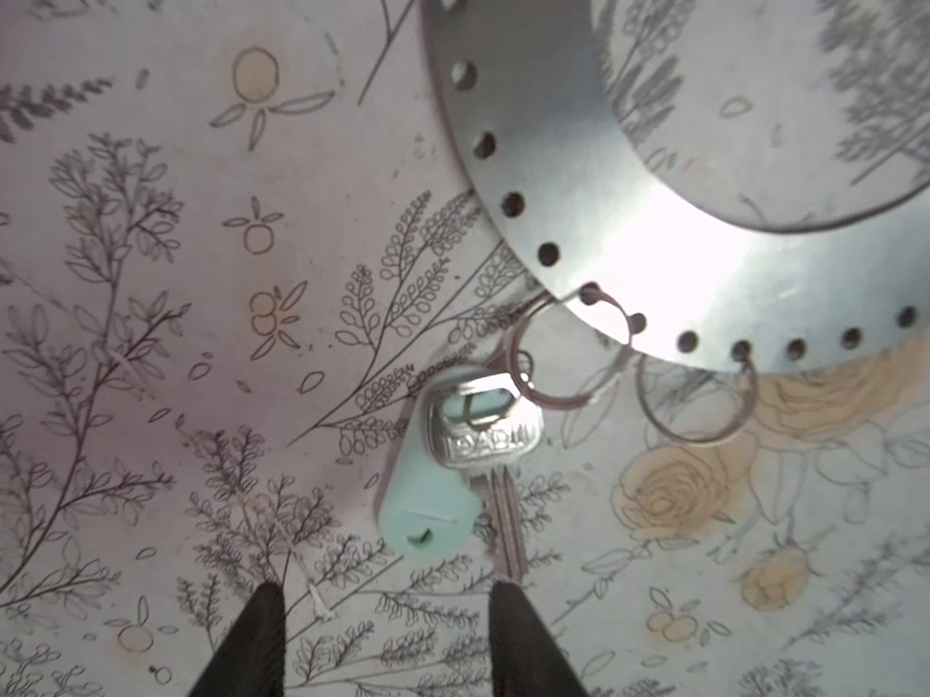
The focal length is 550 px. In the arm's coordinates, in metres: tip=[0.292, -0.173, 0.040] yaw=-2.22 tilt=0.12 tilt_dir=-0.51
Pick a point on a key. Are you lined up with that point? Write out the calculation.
Key: at (484, 438)
Where the gripper would land: (388, 482)
Gap right in the picture ~ 0.021 m
Gap up in the picture ~ 0.012 m
Picture right, in the arm's axes = (cos(yaw), sin(yaw)) = (cos(-2.22), sin(-2.22)) = (-0.605, -0.797)
Picture up, in the arm's axes = (-sin(yaw), cos(yaw)) = (0.797, -0.605)
Move = gap right * picture right + gap up * picture up = 0.021 * (-0.605, -0.797) + 0.012 * (0.797, -0.605) = (-0.003, -0.024) m
Goal = tip + move = (0.292, -0.173) + (-0.003, -0.024) = (0.289, -0.197) m
Length of the move = sqrt((-0.003)**2 + (-0.024)**2) = 0.024 m
Lined up (within 0.02 m)? 0.024 >= 0.02, so no
